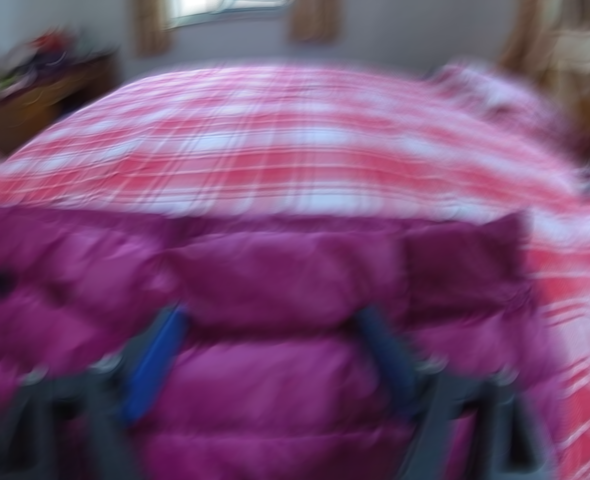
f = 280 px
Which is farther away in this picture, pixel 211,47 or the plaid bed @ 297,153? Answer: Pixel 211,47
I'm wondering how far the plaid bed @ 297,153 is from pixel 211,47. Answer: ~202.3 cm
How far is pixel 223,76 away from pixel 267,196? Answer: ~75.0 cm
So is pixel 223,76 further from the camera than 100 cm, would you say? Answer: No
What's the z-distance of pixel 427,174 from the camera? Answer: ~31.4 cm
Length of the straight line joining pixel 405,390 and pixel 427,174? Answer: ~30.6 cm
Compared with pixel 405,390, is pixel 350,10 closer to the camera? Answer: No
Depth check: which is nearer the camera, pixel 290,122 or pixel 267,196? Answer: Pixel 267,196
